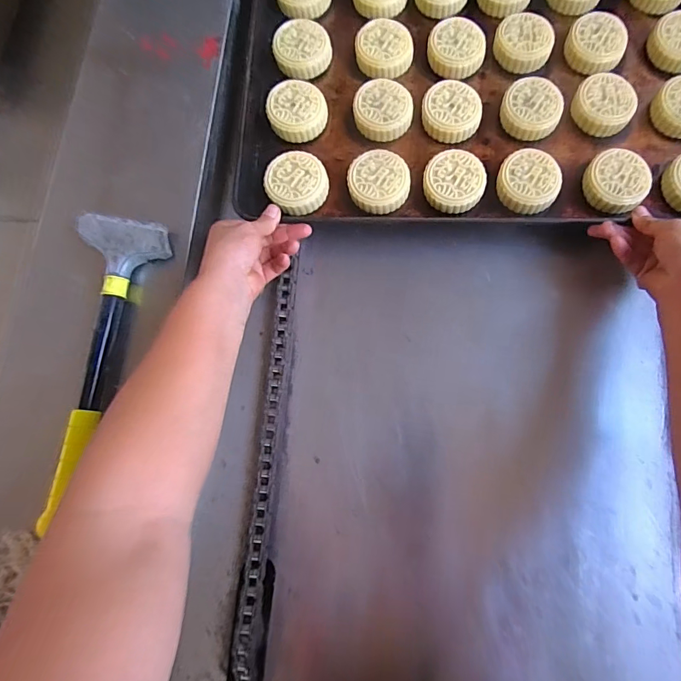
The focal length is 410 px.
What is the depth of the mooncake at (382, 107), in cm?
50.2
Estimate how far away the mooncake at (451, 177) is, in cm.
48.8
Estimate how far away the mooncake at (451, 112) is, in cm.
50.7
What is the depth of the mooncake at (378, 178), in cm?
48.7
